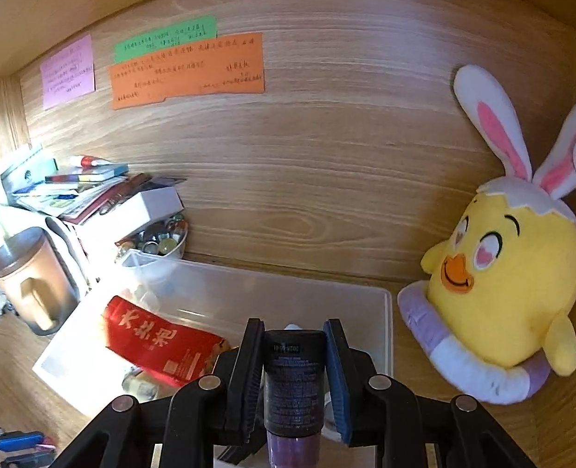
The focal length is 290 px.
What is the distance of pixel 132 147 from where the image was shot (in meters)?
0.328

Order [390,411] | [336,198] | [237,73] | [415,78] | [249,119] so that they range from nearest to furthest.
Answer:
[390,411] < [415,78] < [237,73] < [249,119] < [336,198]

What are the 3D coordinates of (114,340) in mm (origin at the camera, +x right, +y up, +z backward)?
(-156, -92, -209)

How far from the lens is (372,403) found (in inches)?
2.62

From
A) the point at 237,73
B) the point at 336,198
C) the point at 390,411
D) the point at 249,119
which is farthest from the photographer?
the point at 336,198

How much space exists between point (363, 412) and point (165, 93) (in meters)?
0.341

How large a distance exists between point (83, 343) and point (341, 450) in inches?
9.45

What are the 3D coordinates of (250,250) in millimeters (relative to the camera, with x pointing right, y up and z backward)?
(-48, -20, -366)

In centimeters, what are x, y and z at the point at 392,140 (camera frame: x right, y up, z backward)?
(10.1, 9.2, -25.7)

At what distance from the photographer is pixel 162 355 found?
0.690ft

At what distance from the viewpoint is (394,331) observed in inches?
10.69

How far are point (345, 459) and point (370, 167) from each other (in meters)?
0.266

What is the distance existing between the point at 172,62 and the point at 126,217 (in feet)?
0.596

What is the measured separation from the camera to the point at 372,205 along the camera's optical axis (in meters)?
0.299

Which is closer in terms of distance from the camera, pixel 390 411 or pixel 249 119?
pixel 390 411

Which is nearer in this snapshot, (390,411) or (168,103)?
(390,411)

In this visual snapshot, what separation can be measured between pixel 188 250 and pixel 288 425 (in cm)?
33.7

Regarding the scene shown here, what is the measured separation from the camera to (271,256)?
1.191ft

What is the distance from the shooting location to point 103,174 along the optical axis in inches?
11.96

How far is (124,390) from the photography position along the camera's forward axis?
19.6 cm

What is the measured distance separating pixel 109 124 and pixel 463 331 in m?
0.453

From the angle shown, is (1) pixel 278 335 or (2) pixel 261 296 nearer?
(1) pixel 278 335

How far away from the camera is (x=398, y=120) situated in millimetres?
244
